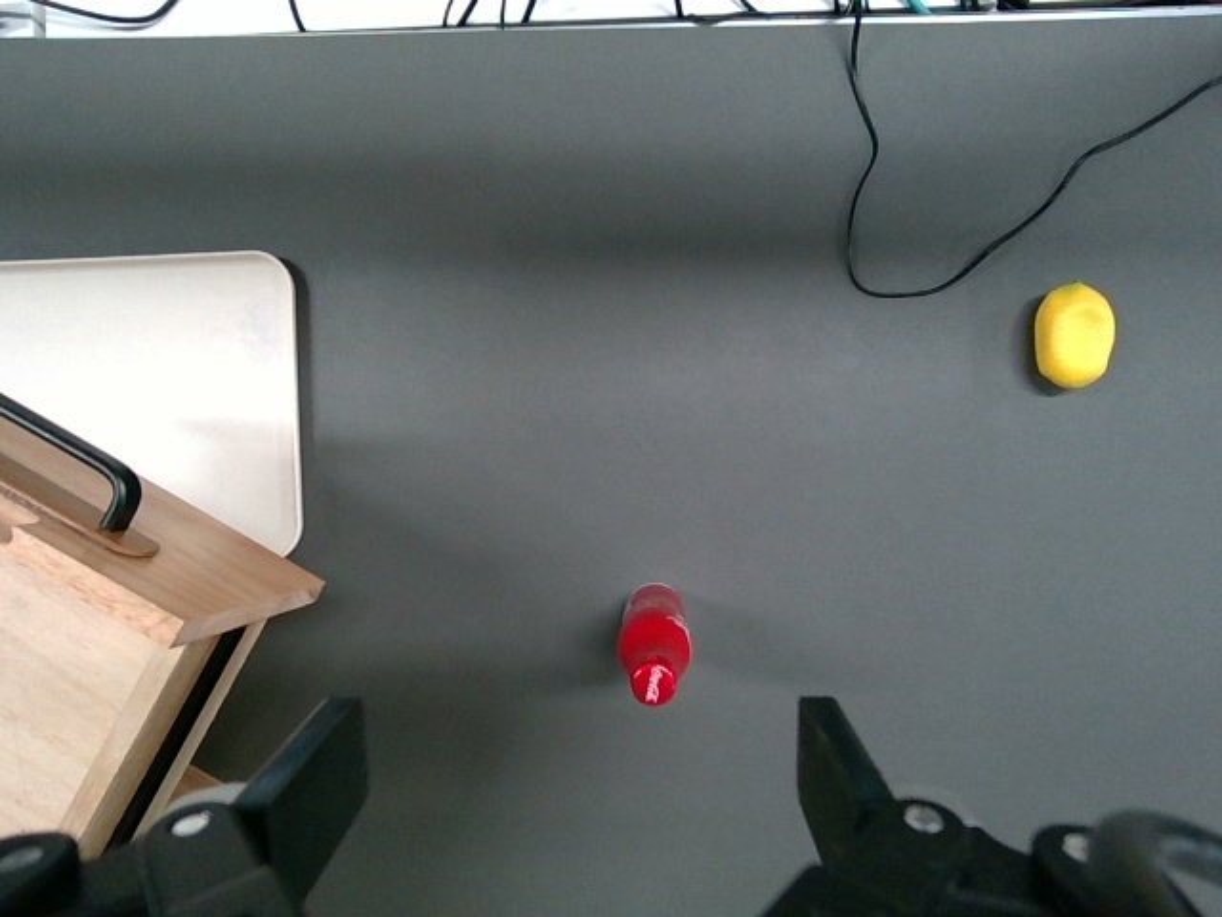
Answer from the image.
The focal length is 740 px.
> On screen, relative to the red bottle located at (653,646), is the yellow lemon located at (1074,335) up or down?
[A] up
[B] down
A
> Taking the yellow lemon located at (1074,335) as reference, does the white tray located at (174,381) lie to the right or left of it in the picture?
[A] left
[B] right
A
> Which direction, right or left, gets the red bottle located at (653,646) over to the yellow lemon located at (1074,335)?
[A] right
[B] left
A
